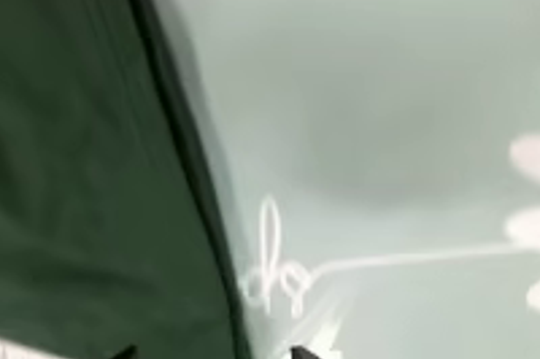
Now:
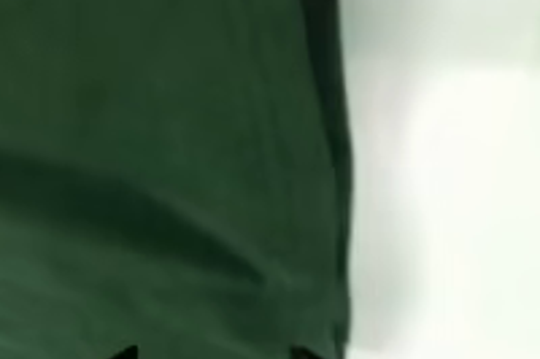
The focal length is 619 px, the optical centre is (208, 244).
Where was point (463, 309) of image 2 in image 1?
out of view
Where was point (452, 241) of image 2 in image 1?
out of view
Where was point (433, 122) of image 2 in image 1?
out of view
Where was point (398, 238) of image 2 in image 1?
out of view
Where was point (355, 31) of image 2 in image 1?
out of view
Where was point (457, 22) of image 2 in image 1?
out of view
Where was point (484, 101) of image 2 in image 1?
out of view
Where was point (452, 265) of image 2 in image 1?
out of view
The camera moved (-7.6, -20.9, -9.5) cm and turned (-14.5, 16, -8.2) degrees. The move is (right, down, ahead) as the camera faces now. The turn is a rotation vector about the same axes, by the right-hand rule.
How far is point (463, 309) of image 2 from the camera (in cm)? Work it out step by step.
Same point in image 1: out of view, so can't triangulate
Depth: about 19.4 cm
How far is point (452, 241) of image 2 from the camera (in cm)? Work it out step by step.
Same point in image 1: out of view, so can't triangulate
Depth: about 18.2 cm
